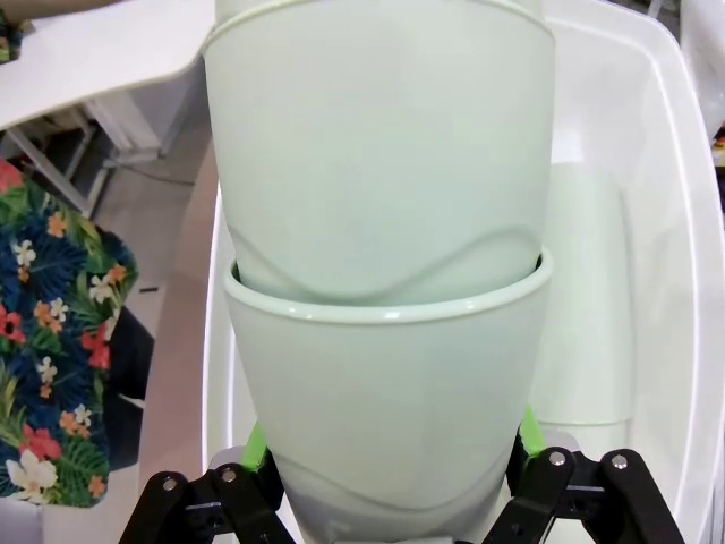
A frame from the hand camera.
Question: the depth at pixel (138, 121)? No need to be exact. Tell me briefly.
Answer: It's about 168 centimeters away.

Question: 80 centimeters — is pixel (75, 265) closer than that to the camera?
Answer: Yep.

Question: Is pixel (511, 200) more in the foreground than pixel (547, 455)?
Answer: Yep.

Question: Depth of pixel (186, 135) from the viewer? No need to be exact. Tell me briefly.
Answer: Estimated at 188 centimeters.

